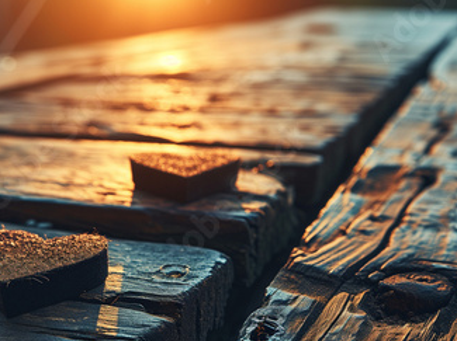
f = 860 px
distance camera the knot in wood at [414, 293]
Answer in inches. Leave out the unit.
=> 11.3
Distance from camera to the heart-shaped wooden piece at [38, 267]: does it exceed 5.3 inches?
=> Yes
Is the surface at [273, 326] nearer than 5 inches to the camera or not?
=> No
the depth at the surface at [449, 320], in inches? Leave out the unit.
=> 10.8
